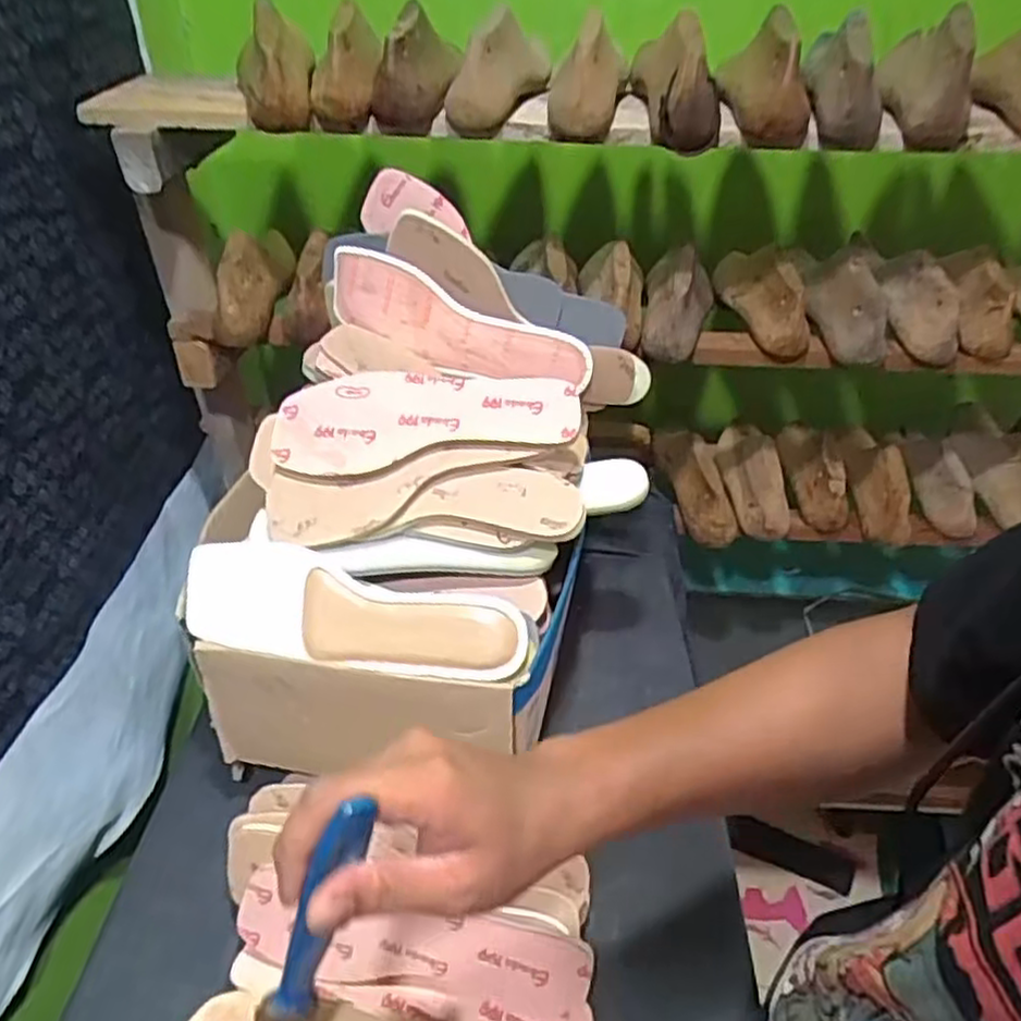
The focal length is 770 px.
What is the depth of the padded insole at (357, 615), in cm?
57.0
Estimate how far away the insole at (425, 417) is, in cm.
60.7
